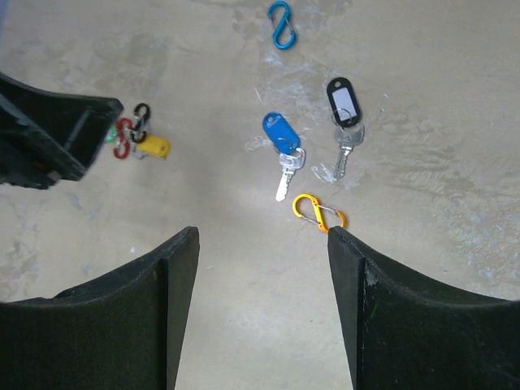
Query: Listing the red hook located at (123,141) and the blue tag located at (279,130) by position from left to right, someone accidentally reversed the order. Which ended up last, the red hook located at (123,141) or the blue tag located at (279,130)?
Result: the red hook
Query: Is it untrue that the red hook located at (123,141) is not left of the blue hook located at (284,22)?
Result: yes
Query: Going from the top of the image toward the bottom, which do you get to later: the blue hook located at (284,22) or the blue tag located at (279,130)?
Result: the blue tag
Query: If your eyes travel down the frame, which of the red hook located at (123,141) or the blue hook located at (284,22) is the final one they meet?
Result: the red hook
